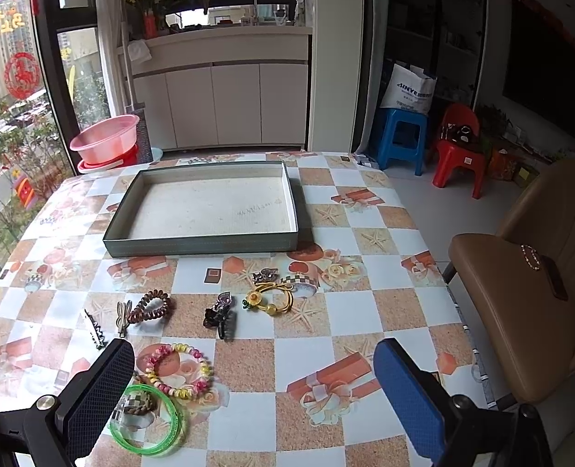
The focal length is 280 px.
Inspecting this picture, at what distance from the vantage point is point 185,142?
5.827ft

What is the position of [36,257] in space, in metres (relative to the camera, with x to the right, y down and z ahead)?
(-0.451, 0.032, 0.365)

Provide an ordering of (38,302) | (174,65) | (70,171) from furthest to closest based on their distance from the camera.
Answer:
(174,65), (70,171), (38,302)

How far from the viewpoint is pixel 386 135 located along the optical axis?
1686mm

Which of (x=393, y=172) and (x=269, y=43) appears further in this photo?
(x=393, y=172)

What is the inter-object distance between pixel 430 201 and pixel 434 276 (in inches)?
54.99

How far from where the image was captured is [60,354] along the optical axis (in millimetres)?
247

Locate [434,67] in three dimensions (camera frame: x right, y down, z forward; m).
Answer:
(1.089, -1.208, 1.593)

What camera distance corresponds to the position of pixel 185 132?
1.717m

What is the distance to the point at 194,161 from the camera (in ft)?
1.956

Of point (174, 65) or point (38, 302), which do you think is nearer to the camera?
point (38, 302)

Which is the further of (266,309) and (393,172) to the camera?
(393,172)

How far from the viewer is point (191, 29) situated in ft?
5.093

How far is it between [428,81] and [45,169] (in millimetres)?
2132

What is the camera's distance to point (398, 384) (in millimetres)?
81

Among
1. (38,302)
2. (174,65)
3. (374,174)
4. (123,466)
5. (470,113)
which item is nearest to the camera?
(123,466)

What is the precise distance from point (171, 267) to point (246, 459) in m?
0.270

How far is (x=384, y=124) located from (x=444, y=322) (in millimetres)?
1647

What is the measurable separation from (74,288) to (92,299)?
0.047m

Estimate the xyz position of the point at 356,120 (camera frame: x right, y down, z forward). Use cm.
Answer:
(43.7, -69.6, 161.3)

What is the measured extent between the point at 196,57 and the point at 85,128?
0.789 m

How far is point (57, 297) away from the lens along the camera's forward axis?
30.9 centimetres

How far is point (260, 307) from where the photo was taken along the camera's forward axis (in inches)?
12.92
